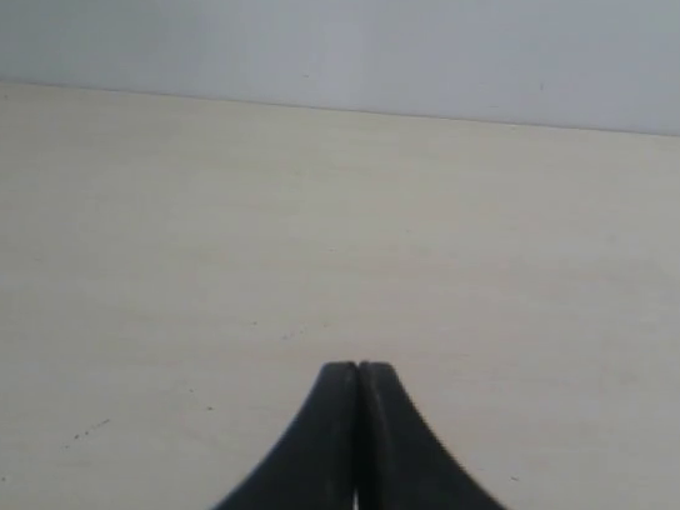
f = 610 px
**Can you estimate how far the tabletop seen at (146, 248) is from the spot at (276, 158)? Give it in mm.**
170 millimeters.

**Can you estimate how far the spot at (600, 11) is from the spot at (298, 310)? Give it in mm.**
443 millimeters.

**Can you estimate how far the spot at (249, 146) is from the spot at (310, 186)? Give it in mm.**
91 millimeters.

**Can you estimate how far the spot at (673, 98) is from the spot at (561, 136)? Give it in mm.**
133 millimeters.

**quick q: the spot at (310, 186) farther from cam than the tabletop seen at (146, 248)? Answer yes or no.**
Yes.

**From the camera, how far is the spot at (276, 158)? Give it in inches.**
22.3 inches.

